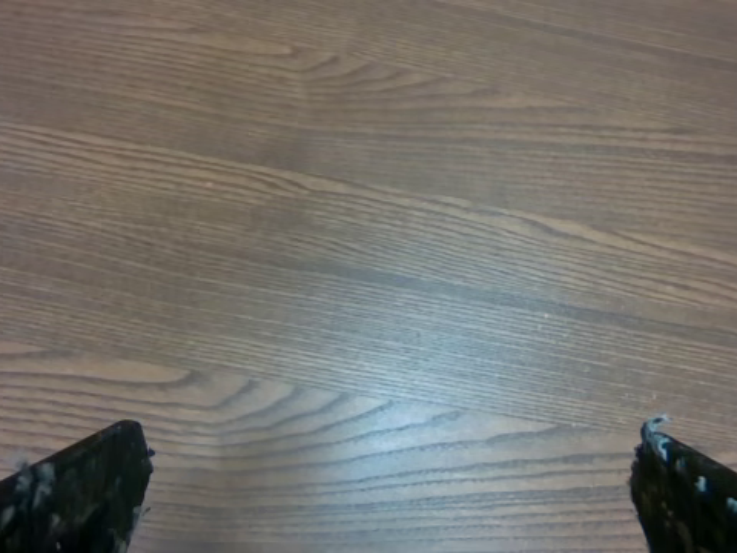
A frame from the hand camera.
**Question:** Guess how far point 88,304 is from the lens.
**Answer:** 35 centimeters

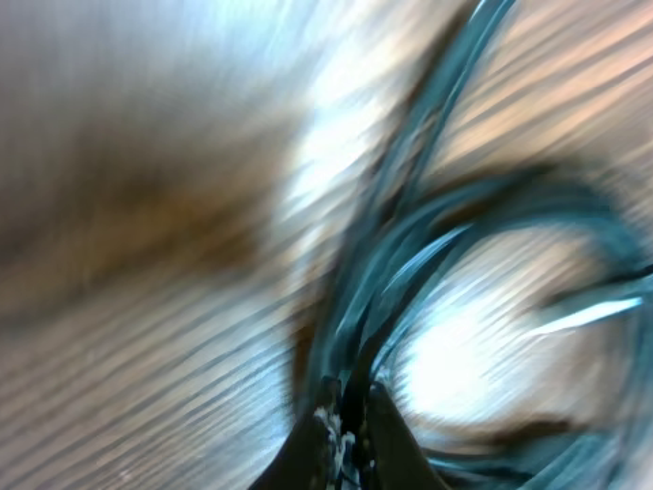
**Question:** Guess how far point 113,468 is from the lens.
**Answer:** 13 centimeters

